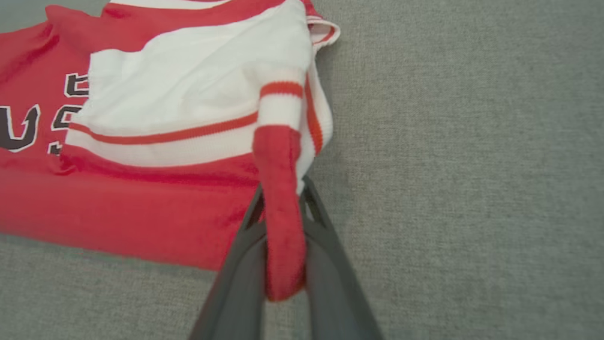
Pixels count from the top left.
Depth-wise, of the surface at (451, 31) and the surface at (123, 261), the nearer is the surface at (123, 261).
In this image, the depth of the surface at (552, 235) is roughly 0.126 m.
The surface at (532, 144) lies at roughly 0.142 m from the camera.
The estimated depth of the surface at (32, 251) from the camera is 0.153 m.
The surface at (595, 213) has a depth from the camera of 0.127 m.
Along the camera's viewing axis, the surface at (468, 264) is 0.125 m out.
From the surface at (468, 264) to the surface at (552, 235) it is 0.035 m.
The distance separating the surface at (595, 213) and the surface at (32, 251) is roughly 0.276 m.
